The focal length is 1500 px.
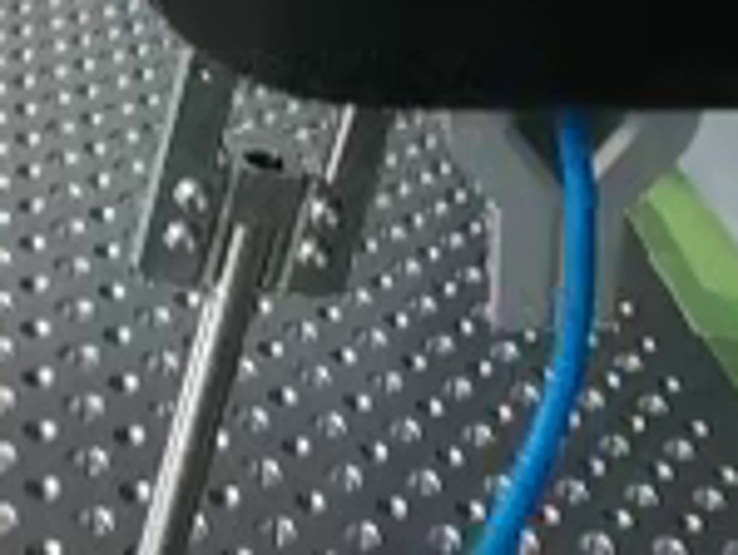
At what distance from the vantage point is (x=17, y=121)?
1.534 ft

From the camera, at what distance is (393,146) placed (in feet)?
1.721

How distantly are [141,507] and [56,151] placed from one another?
6.26 inches

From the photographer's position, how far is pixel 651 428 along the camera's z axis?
0.411 metres

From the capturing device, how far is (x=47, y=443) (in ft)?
1.122

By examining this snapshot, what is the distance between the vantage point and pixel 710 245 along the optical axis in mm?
523

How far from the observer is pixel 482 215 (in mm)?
495

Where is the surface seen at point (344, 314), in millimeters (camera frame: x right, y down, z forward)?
(-7, 10, 420)

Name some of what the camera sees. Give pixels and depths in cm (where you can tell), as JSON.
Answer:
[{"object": "cable", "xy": [542, 413]}, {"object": "thin plain post", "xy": [185, 488], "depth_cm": 24.2}]

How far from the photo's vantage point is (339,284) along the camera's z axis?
8.81 inches

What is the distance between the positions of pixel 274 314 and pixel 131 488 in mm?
85

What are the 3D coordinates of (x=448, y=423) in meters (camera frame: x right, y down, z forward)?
(0.021, 0.038, 0.389)

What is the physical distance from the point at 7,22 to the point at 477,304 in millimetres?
203

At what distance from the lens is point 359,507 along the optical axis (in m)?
0.351
